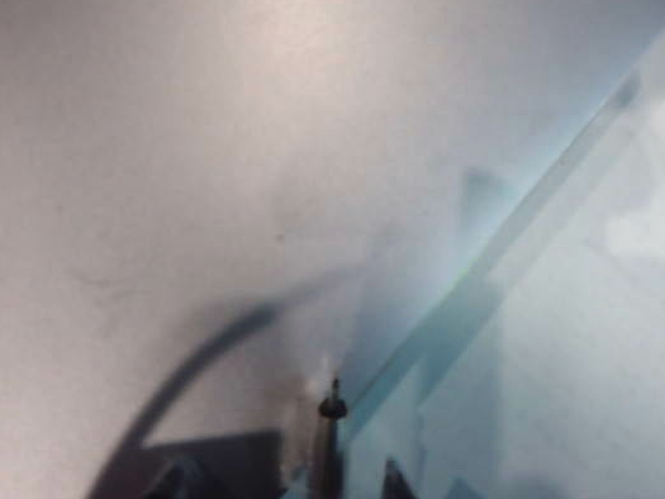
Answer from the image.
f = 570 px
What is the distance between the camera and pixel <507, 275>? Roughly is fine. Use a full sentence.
From the viewpoint of this photo, pixel <507, 275> is 14 cm away.
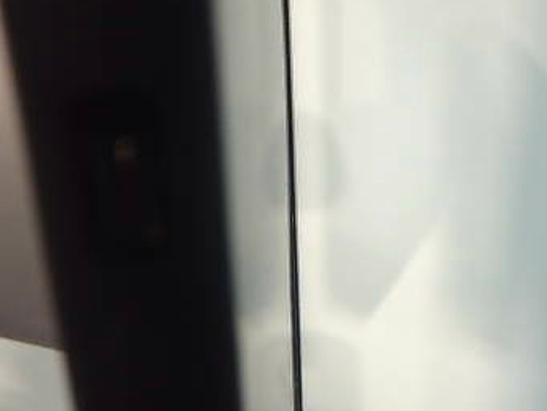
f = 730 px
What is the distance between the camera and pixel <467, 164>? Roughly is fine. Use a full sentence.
From the viewpoint of this photo, pixel <467, 164> is 17 cm away.
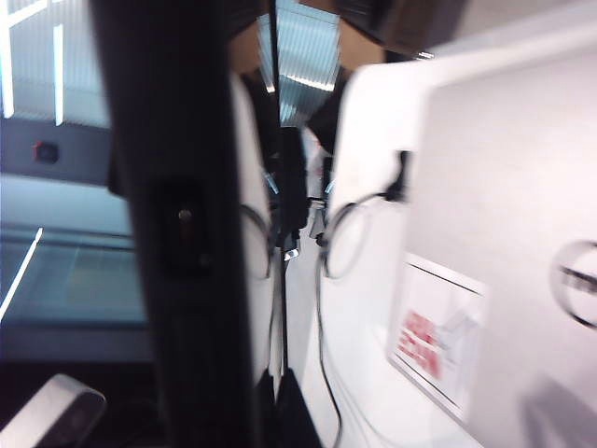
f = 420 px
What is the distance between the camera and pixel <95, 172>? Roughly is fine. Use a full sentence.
From the viewpoint of this photo, pixel <95, 172> is 223 cm away.
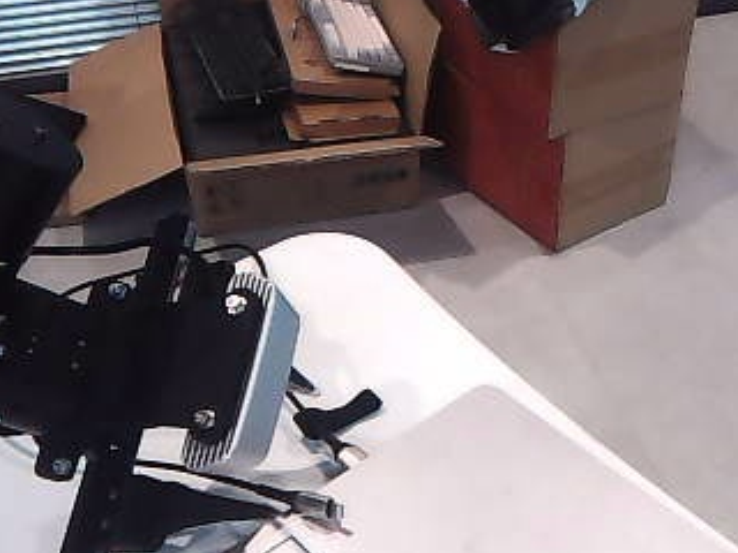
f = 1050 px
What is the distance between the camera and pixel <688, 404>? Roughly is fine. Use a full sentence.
From the viewpoint of this photo, pixel <688, 404> is 150 cm away.
